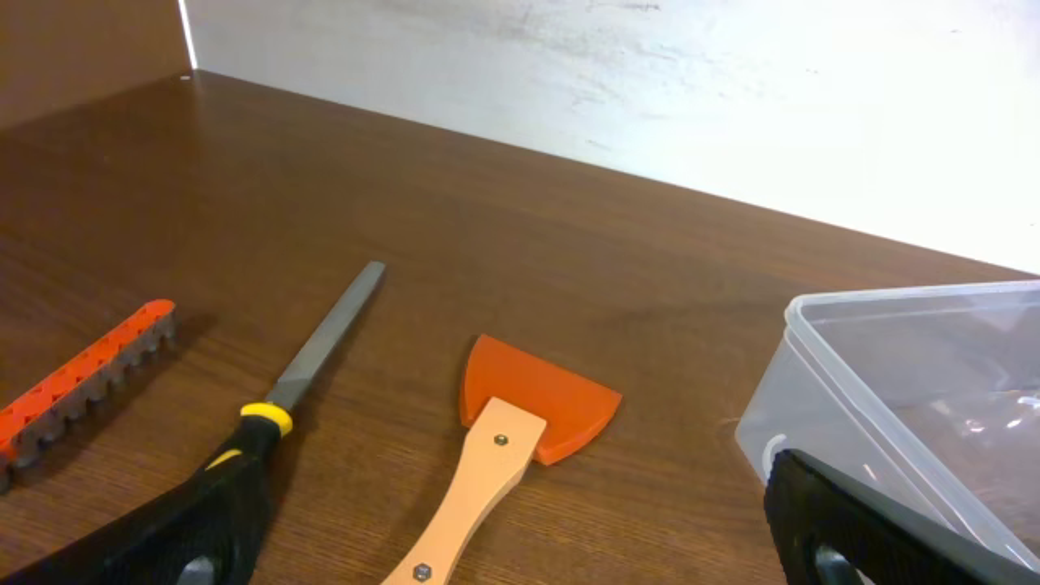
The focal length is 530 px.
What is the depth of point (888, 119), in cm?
50.9
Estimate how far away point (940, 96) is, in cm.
48.7
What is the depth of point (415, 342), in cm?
34.3
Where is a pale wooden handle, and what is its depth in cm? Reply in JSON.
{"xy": [507, 429], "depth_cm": 28.0}
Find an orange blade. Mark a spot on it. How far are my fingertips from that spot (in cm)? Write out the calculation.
Where the fingertips would meet: at (515, 480), depth ≈ 9.5 cm
Orange blade: at (511, 376), depth ≈ 32.1 cm
Forward = object depth − fingertip depth = 32.1 − 9.5 = 22.6 cm
Right of the fingertips ≈ -0.5 cm
Down from the fingertips ≈ 1.6 cm
Distance = √(forward² + right² + down²) = √(22.6² + (-0.5)² + 1.6²) = 22.7 cm
